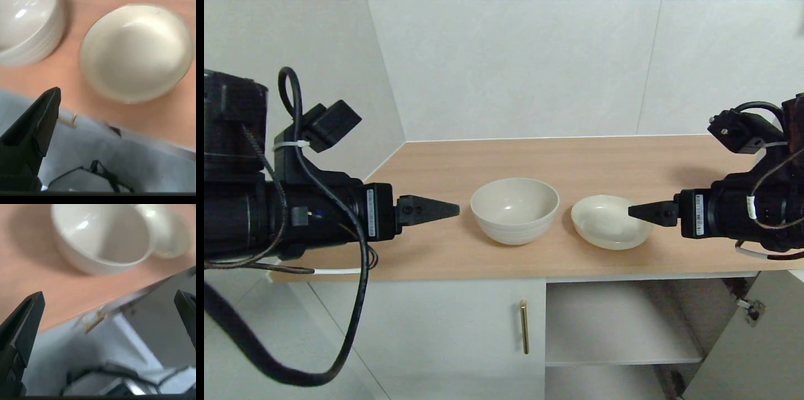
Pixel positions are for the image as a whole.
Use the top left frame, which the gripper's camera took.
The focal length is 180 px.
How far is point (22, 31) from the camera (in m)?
0.276
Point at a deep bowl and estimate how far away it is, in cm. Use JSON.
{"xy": [5, 27], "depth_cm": 26.8}
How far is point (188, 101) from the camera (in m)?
0.219
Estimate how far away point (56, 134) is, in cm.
106.7
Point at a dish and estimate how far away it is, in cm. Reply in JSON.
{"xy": [137, 51], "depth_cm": 25.3}
